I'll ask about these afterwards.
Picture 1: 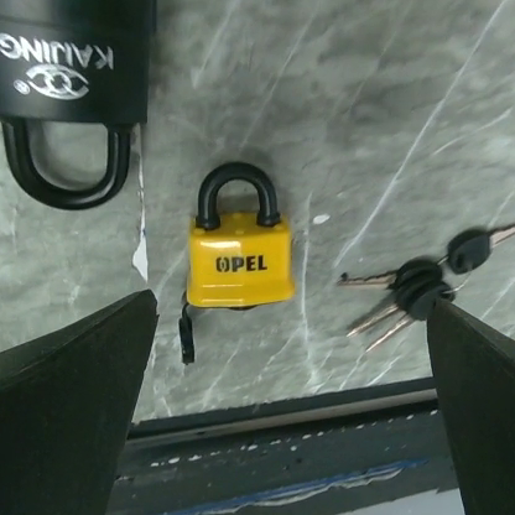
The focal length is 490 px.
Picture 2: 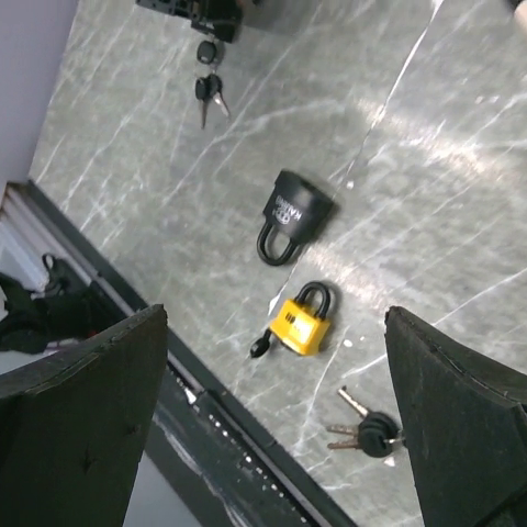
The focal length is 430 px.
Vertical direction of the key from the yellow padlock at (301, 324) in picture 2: up
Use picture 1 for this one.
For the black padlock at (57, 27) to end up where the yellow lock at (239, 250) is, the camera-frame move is 2 inches to the right, 3 inches down and 3 inches forward.
